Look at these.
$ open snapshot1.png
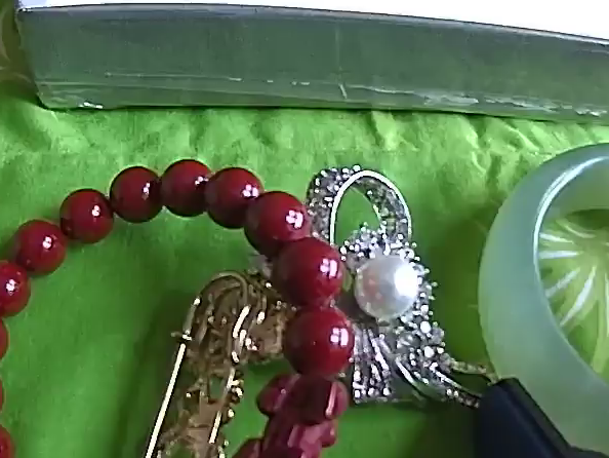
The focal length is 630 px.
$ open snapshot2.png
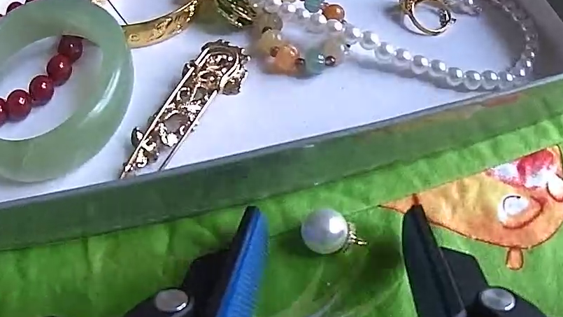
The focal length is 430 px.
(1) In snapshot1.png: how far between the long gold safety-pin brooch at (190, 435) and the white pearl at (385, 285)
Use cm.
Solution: 4.3 centimeters
